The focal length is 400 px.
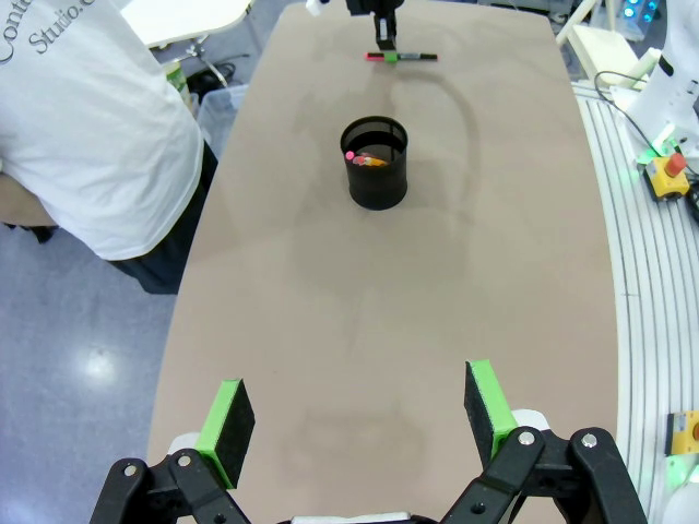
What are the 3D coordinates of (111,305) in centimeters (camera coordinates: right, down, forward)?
(-111.0, 16.0, 159.5)

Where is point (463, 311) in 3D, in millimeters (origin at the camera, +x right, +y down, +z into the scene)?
(137, 51, 475)

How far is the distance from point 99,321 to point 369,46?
1643 mm

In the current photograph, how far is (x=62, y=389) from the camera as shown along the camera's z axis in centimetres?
146.8

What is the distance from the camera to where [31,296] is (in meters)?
1.67

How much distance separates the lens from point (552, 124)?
570 millimetres

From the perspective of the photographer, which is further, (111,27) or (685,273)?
(685,273)

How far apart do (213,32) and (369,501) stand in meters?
0.98

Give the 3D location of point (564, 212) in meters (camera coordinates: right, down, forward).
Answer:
(0.304, -0.084, 0.511)

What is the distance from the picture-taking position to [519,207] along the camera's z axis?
1.706 ft

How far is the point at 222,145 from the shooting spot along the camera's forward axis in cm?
180.5

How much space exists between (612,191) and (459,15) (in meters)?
0.48

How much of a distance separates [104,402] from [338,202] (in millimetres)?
1540

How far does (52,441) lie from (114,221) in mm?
1575

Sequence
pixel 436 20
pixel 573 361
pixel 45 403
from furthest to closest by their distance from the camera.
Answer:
pixel 45 403, pixel 436 20, pixel 573 361

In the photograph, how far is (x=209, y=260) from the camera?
538mm

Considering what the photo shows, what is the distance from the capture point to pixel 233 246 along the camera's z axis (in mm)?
542

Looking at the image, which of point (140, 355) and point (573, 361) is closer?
point (573, 361)

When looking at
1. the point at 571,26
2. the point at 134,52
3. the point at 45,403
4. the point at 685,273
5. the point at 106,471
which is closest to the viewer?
the point at 134,52

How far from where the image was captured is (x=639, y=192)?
2.144ft

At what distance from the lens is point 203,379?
475 mm

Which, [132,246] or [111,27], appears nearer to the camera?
[111,27]

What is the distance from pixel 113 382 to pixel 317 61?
1.53 metres
